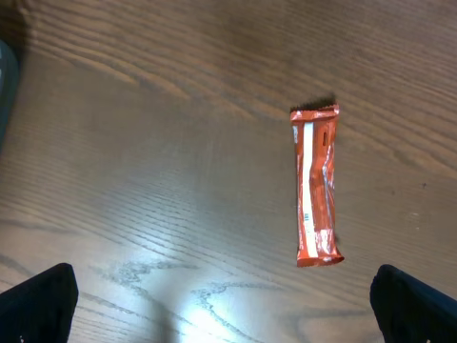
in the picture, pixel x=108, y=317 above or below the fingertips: Below.
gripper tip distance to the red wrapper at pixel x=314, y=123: 28.1 cm.
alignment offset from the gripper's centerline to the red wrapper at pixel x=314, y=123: Right by 10.1 cm; down by 3.0 cm.
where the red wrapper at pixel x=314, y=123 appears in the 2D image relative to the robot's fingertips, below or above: Above.
